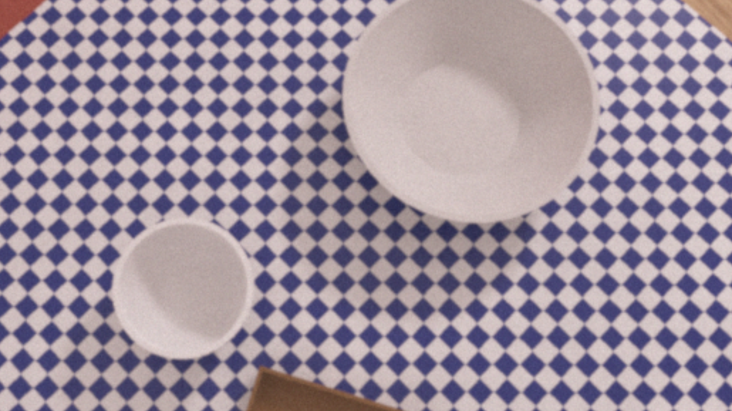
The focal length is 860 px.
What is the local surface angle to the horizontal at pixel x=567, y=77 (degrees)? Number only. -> 48
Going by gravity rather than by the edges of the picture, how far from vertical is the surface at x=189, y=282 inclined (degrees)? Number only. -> 90
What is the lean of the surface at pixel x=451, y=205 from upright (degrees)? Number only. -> 41
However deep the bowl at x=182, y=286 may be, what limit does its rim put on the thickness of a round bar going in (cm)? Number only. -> 7.9
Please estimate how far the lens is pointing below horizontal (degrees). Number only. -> 76
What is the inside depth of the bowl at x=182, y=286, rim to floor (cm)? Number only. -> 4.1
